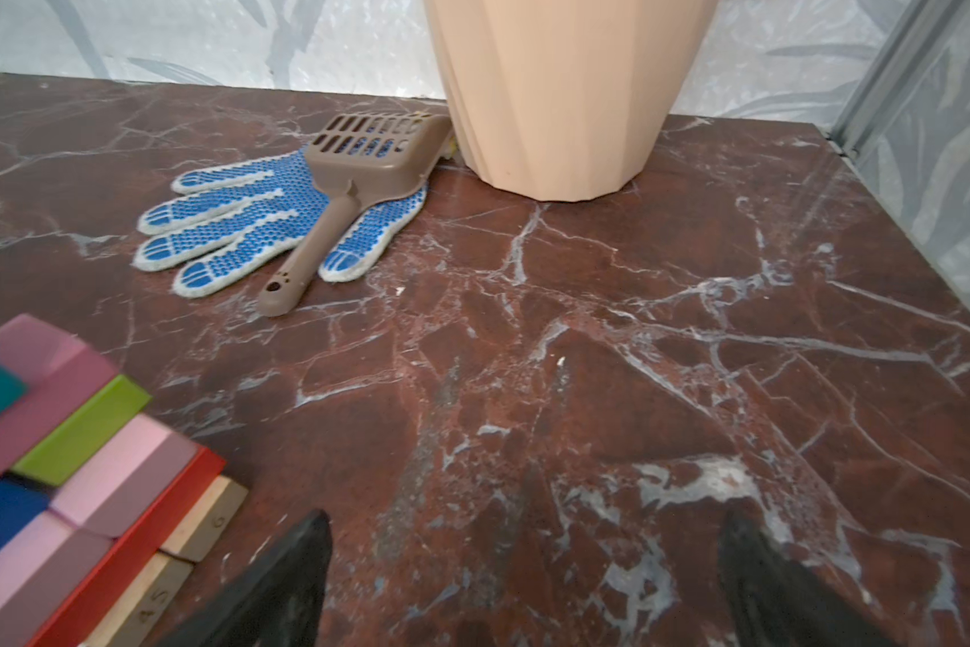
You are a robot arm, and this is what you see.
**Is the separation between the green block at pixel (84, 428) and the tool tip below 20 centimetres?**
yes

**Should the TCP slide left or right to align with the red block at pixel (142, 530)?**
Left for the red block at pixel (142, 530).

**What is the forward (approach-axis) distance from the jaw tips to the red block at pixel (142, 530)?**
Roughly 0.8 inches ahead of the tips.

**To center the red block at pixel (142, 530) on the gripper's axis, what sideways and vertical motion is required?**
Move the gripper 4.7 inches to the left and 1.1 inches down.

